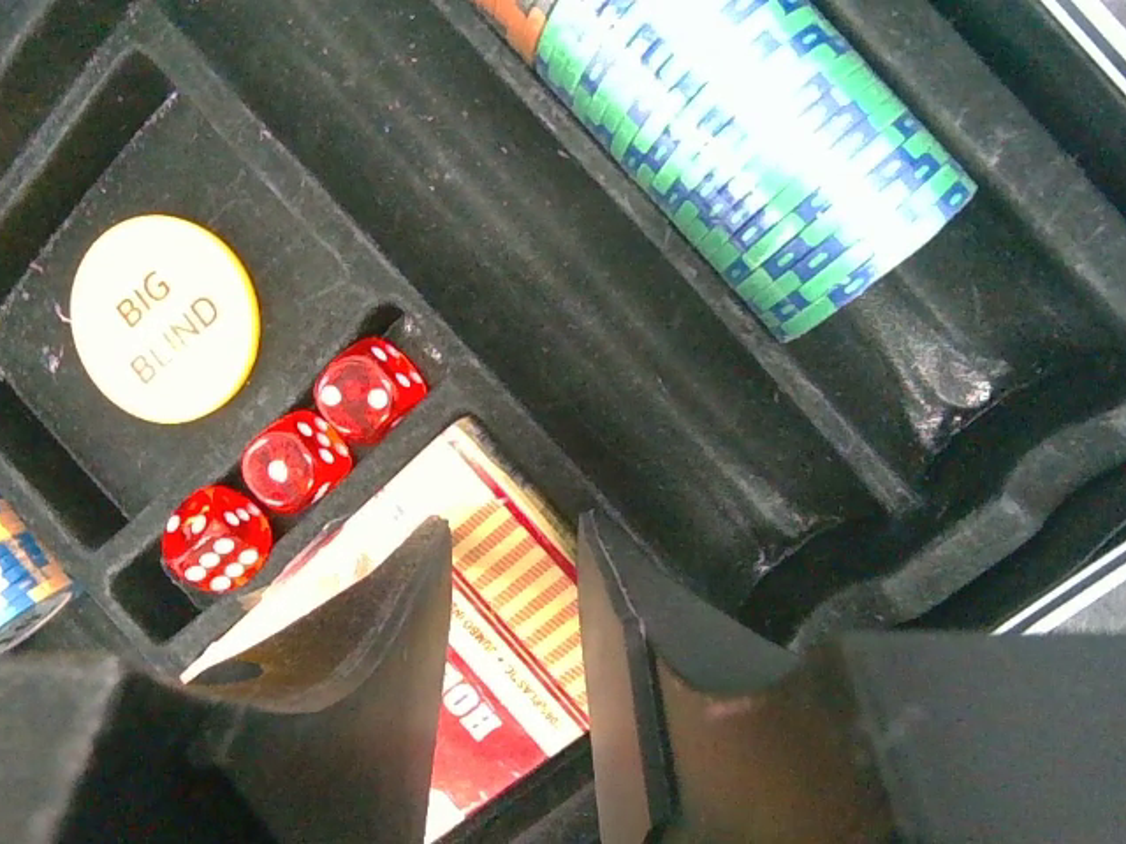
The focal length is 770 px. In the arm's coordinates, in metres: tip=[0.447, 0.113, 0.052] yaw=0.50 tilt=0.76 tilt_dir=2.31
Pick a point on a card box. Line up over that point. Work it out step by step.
Card box: pixel (498, 589)
Spot straight below the gripper: (516, 524)
Offset right in the picture ~ -0.004 m
Offset up in the picture ~ -0.013 m
Picture right, in the arm's axes = (cos(yaw), sin(yaw)) = (cos(0.50), sin(0.50)) = (0.878, 0.479)
Picture up, in the arm's axes = (-sin(yaw), cos(yaw)) = (-0.479, 0.878)
Move = offset right * picture right + offset up * picture up = -0.004 * (0.878, 0.479) + (-0.013) * (-0.479, 0.878) = (0.003, -0.013) m
New position = tip + move = (0.447, 0.113) + (0.003, -0.013) = (0.450, 0.100) m
Length of the move = sqrt(0.003**2 + (-0.013)**2) = 0.013 m
Lined up before moving (within 0.02 m)? 0.013 < 0.02, so yes
